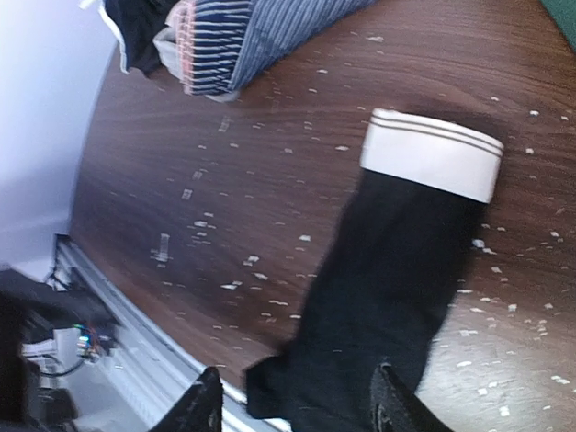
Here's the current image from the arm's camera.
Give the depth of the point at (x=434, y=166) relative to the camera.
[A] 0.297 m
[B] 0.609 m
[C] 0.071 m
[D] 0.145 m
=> D
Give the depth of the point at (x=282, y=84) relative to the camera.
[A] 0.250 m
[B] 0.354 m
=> A
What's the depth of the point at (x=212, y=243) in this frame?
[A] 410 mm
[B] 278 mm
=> B
